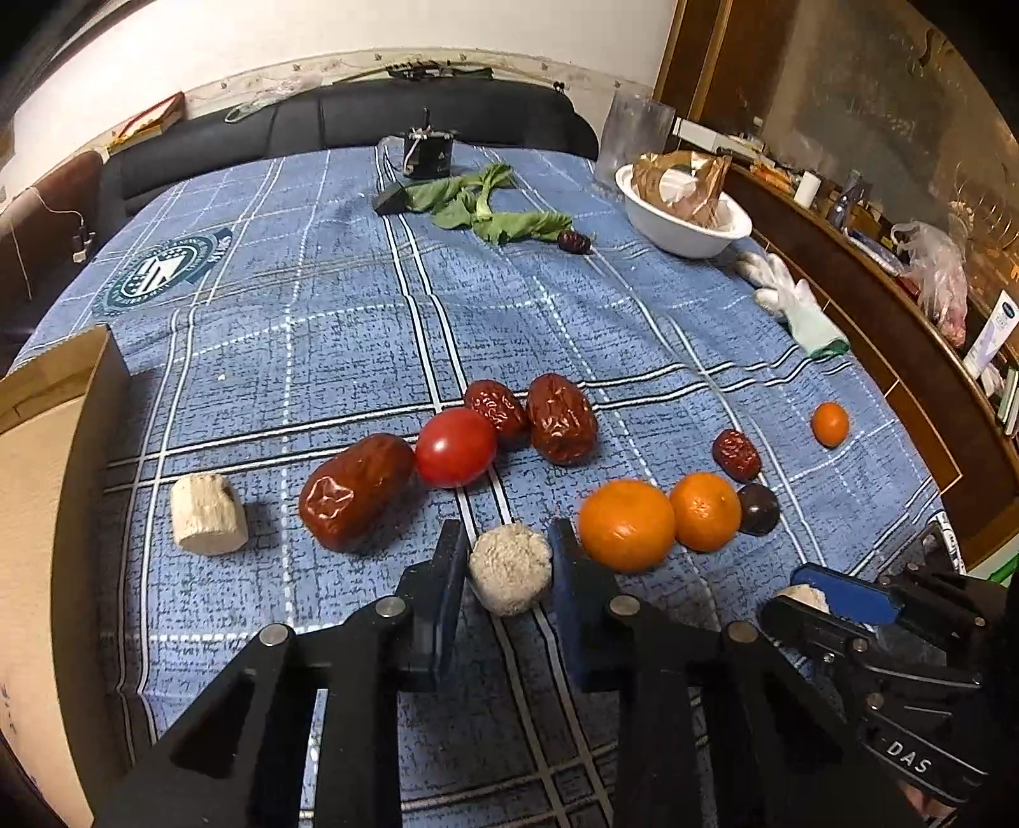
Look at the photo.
The breadth of the tomato at (454, 452) is about 2.9 cm.
Between the blue checked cloth at (330, 323) and the orange at (628, 521), the more distant from the lens is the blue checked cloth.
Taking depth into account, the tomato at (454, 452) and the orange at (628, 521) are 6.4 cm apart.
